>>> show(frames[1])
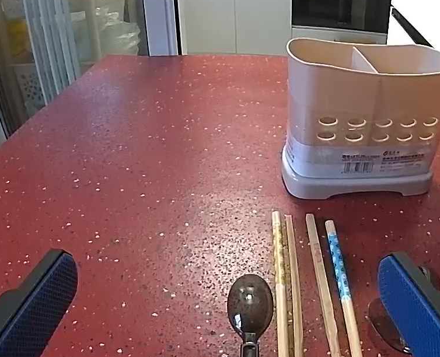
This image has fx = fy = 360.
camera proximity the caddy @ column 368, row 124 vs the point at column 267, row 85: the caddy @ column 368, row 124
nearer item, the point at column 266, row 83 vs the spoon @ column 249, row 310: the spoon @ column 249, row 310
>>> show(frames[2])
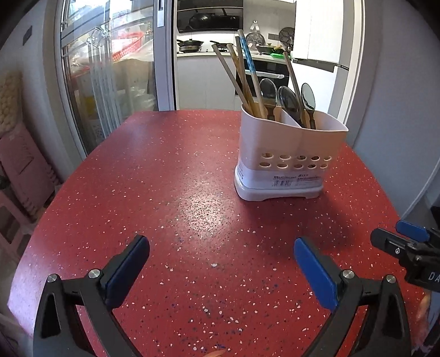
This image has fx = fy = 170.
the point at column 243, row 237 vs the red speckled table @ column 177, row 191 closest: the point at column 243, row 237
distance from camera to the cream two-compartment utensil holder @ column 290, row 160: 22 cm
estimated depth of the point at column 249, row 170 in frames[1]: 38 cm
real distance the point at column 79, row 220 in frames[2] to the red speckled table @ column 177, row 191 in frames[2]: 19 cm
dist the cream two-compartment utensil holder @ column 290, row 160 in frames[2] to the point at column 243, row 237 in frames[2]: 12 cm
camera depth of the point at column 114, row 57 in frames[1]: 72 cm
